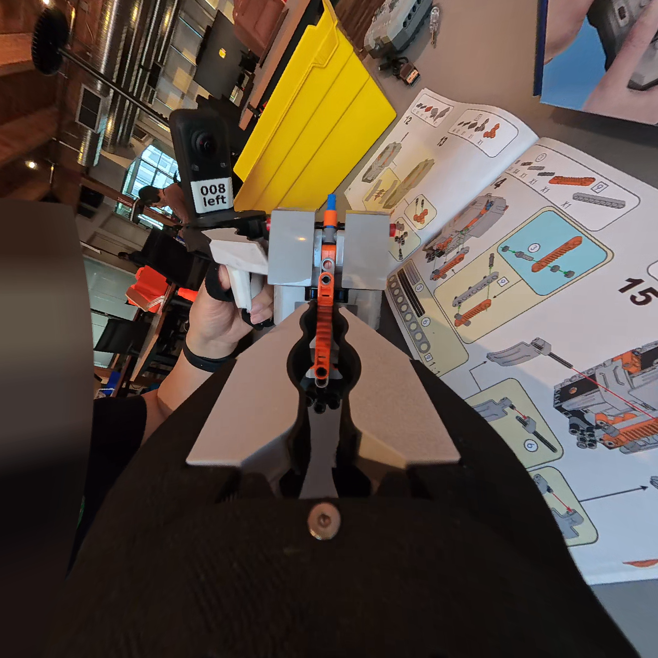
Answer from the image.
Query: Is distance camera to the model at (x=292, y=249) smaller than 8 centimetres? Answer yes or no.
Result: No
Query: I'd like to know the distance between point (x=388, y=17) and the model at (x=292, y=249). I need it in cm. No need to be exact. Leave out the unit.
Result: 40
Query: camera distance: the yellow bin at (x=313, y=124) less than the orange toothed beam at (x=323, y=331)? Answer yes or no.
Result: No
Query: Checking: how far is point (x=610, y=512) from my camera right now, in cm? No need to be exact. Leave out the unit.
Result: 9
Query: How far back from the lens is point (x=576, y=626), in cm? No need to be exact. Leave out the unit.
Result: 4
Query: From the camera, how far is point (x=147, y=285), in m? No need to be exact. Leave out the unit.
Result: 2.85
